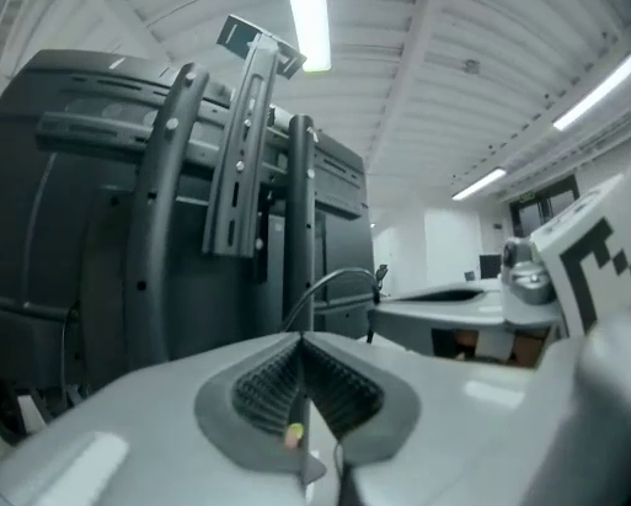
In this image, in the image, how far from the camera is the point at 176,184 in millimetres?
174

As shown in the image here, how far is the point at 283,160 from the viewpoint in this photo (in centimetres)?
32.9

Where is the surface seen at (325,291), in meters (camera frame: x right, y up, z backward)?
(0.026, -0.099, -0.479)

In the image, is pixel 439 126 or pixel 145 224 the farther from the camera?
pixel 439 126

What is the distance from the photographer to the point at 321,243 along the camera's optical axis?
1.611 ft

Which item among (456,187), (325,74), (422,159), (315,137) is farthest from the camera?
(456,187)

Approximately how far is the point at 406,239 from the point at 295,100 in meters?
3.781

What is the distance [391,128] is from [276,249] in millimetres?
2196

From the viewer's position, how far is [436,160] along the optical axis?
2.547 m

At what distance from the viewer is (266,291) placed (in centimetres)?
33.4

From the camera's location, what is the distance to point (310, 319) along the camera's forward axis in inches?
10.63

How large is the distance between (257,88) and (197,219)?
11.39 inches

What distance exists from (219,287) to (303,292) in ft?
0.445

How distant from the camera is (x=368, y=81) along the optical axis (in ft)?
4.323

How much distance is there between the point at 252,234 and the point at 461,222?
4.617 meters

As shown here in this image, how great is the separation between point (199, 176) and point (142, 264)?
0.521 feet

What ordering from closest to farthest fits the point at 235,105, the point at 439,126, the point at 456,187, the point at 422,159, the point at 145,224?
the point at 145,224 < the point at 235,105 < the point at 439,126 < the point at 422,159 < the point at 456,187

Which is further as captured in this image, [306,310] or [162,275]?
[306,310]

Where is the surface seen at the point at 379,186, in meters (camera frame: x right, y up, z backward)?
(1.270, 1.285, -3.451)

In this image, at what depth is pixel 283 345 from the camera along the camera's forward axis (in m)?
0.095

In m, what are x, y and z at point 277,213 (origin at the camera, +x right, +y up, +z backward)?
(-0.077, 0.080, -0.364)

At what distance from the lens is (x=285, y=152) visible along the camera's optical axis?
33.4 centimetres
